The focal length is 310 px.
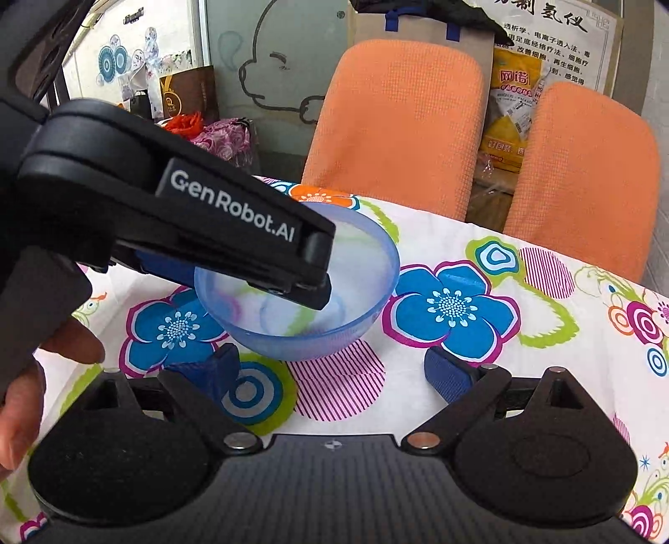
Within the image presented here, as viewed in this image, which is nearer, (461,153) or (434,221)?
(434,221)

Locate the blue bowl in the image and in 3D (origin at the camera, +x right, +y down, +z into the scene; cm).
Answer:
(356, 293), at (1.4, 1.2, 19.9)

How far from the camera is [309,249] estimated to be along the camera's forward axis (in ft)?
0.317

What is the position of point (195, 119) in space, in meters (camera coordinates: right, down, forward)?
(-0.619, -0.685, 1.167)

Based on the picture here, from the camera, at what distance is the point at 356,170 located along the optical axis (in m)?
0.712

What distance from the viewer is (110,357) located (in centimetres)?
16.6

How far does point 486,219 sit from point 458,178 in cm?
30.9

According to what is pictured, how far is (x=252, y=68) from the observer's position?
120.9cm

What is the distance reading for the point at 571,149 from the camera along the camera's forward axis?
485 millimetres

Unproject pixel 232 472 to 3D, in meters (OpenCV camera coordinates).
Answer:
(-0.018, 0.035, 0.045)

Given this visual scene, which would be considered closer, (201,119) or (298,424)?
(298,424)

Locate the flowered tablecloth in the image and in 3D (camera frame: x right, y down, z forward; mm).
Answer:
[463, 334], at (81, 38, 183)

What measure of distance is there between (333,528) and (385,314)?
16.5 cm

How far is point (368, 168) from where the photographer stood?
69.6 cm

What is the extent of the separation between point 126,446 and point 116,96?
2545 mm

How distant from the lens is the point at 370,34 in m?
0.751

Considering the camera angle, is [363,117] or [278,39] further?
[278,39]

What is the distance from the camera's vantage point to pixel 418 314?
0.645 ft

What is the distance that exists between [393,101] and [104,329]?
660 mm
